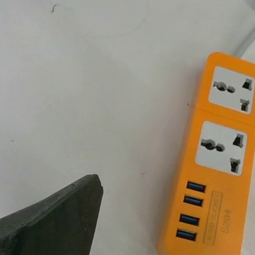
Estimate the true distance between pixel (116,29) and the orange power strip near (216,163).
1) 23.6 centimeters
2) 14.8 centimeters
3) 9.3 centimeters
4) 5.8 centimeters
2
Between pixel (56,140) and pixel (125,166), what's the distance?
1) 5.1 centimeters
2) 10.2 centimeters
1
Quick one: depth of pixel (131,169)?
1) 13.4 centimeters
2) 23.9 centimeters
2
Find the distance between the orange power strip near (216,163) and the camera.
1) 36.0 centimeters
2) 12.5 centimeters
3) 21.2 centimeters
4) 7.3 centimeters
3
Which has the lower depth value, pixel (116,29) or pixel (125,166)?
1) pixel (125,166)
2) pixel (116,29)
1
